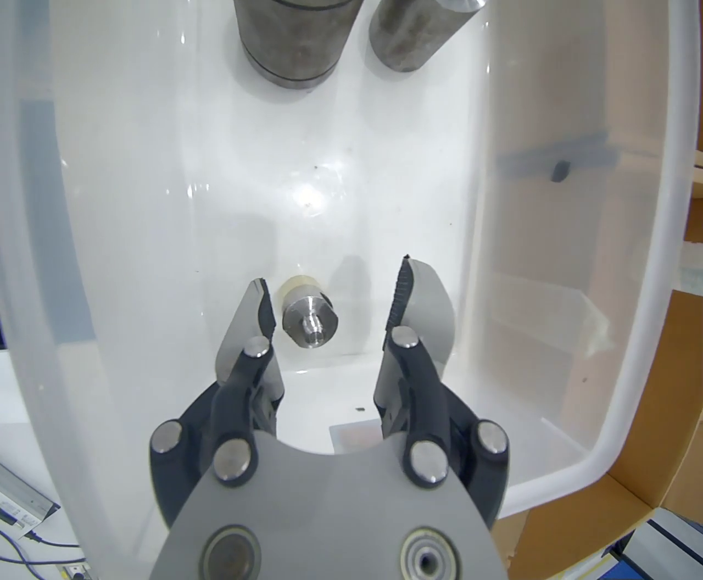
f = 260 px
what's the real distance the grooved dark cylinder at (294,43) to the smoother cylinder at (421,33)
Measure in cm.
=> 5.8 centimetres or so.
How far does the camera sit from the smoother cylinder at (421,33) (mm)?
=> 108 millimetres or so.
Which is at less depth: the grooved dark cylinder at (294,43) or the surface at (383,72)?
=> The grooved dark cylinder at (294,43).
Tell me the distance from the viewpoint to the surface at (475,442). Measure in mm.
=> Estimated at 64 millimetres.
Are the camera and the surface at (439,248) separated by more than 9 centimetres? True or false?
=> True.
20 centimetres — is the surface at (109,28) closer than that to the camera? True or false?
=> True.
